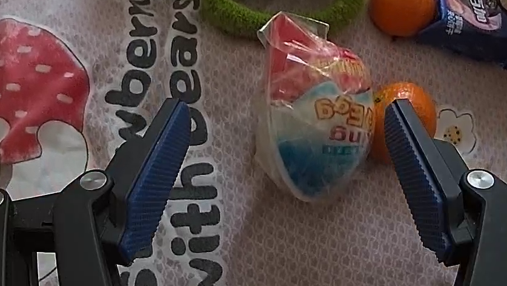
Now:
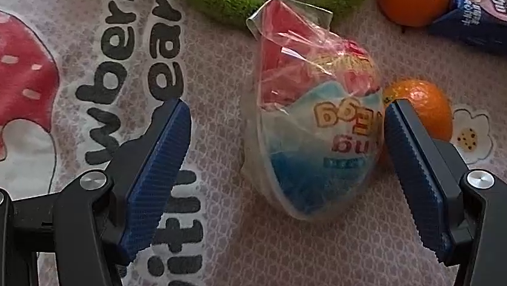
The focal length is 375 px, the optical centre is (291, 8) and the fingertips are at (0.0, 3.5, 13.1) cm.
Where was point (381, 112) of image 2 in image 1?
[373, 108]
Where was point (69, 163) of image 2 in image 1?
[100, 159]
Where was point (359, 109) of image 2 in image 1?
[352, 105]
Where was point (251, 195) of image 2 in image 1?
[262, 182]
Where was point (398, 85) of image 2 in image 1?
[388, 87]
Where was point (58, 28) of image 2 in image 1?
[87, 40]
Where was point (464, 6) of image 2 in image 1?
[448, 18]
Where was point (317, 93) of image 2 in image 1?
[317, 91]
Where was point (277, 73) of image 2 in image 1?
[284, 75]
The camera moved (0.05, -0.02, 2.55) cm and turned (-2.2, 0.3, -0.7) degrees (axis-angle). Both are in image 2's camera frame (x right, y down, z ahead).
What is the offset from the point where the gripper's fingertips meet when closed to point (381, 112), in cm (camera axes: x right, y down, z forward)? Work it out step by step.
Same point in image 1: (373, 108)
Lens distortion: small
Corrected for the turn = (373, 108) rotated by (2.2, -0.3, 0.7) degrees = (369, 94)
Shift in y = 94 - 112 = -18 px
Pixels from centre = 94 - 8 = 86 px
Depth = (focal length * move down - pixels from centre * move ahead) / shift = (375 * (-0.02) - 86 * 2.55) / (-18) = (-7.5 - 219.3) / (-18) = -226.8 / (-18) = 12.6 cm
Right of the camera: about 3.2 cm
Down from the camera: about 3.6 cm
Offset = (right, down, depth) - fingertips = (3.2, 3.6, 12.6) - (0.0, 3.5, 13.1) = (3.2, 0.1, -0.5) cm
Between the fingers? maybe
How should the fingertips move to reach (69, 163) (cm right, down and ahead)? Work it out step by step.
Same point in image 1: (100, 159)
Lens distortion: too large to triangulate
Depth: about 12.2 cm
Right of the camera: about -8.9 cm
Down from the camera: about 6.2 cm
Offset = (right, down, depth) - fingertips = (-8.9, 6.2, 12.2) - (0.0, 3.5, 13.1) = (-8.9, 2.7, -0.9) cm
Between the fingers? no
